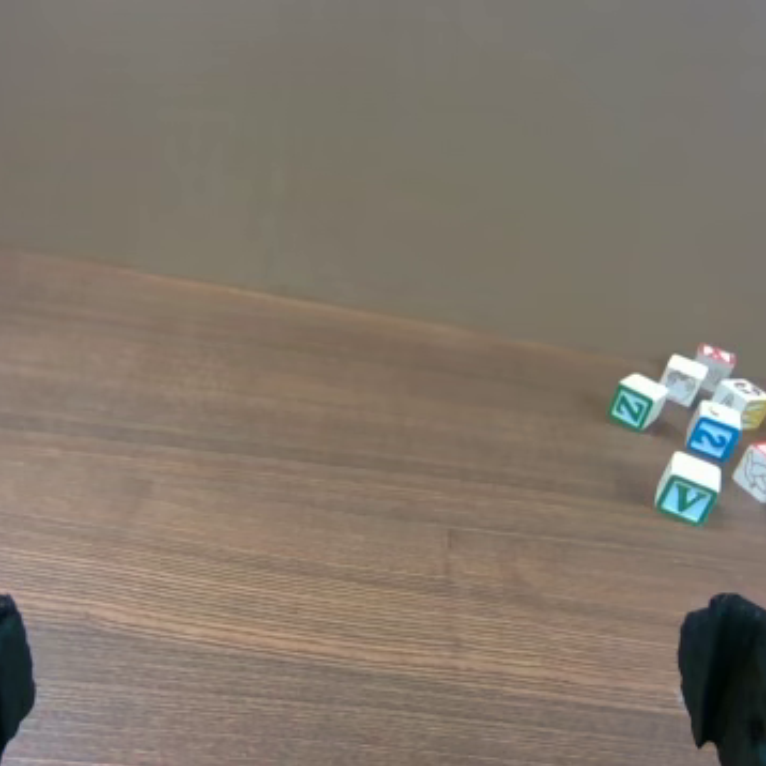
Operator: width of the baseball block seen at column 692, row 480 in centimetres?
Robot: 3.3 cm
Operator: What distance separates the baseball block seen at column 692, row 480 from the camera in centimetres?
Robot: 42.7 cm
